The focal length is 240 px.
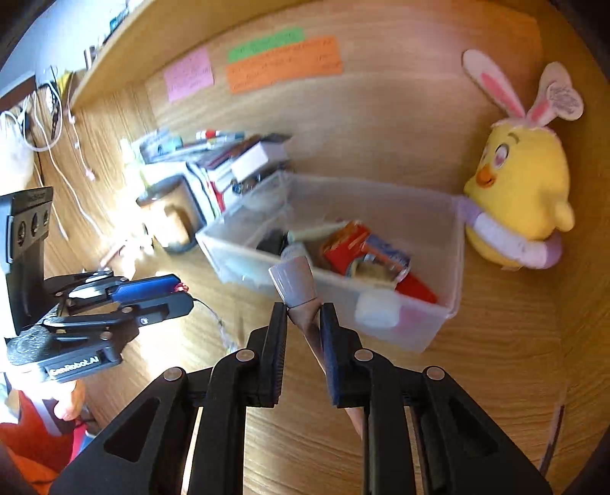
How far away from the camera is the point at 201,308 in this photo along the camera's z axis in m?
0.267

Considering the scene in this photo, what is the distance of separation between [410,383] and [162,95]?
63.3 cm

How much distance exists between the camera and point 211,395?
0.184 ft

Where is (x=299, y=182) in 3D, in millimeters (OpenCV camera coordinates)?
(-2, -101, 326)

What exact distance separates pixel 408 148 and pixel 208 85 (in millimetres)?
385

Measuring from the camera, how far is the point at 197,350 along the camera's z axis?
0.222m

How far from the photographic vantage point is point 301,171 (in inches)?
16.13

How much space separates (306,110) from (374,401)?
0.387 metres

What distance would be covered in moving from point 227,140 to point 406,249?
340 millimetres

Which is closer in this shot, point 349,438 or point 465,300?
point 349,438

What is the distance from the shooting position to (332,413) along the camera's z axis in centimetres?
15.6

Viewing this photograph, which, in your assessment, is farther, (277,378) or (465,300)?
(465,300)

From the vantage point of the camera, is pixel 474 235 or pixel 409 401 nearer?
pixel 409 401

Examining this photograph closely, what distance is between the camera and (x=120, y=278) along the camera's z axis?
14.8 cm

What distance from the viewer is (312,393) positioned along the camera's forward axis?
17.3 cm

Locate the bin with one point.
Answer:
(450,266)

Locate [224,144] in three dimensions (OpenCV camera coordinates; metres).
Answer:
(-0.124, -0.177, 0.340)

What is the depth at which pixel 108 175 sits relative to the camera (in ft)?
1.223
